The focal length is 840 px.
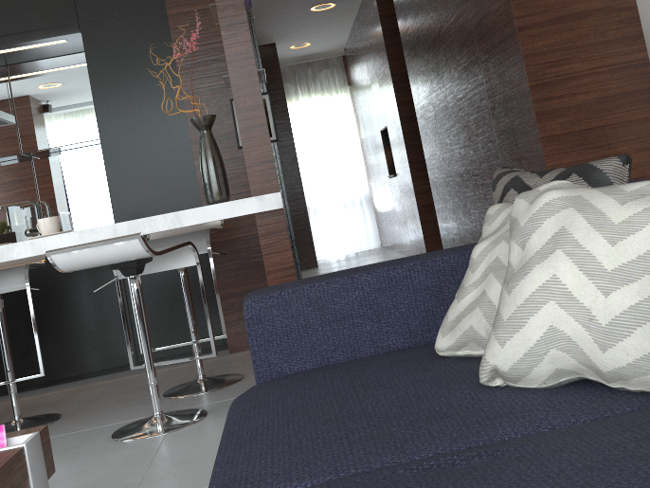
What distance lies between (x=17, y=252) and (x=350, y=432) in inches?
79.1

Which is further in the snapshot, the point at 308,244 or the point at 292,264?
the point at 308,244

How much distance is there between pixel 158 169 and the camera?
460 cm

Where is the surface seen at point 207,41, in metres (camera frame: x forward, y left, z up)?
(4.45, 0.64, 1.09)

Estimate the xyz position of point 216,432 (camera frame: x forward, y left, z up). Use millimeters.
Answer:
(2925, 365, -629)

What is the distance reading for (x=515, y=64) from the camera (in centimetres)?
366

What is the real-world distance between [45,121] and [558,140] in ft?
10.1

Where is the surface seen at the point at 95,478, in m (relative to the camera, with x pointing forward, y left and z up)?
(2.66, 0.70, -0.71)

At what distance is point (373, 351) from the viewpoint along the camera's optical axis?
2.11 m

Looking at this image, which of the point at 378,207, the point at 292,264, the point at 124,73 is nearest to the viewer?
the point at 292,264

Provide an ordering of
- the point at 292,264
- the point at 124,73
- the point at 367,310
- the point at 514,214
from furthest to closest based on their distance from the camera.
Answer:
the point at 124,73 > the point at 292,264 > the point at 367,310 > the point at 514,214

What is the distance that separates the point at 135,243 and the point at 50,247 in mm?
377

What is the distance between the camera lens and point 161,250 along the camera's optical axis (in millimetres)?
3014

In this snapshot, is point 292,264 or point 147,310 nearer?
point 292,264

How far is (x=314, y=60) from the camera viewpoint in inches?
411

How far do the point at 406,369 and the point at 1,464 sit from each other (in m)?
0.78

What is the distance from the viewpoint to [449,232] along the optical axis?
19.7 ft

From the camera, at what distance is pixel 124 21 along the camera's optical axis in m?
4.56

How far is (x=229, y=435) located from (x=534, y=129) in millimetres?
2421

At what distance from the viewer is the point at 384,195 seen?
367 inches

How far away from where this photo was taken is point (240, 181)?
14.7ft

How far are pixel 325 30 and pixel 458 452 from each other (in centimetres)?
828
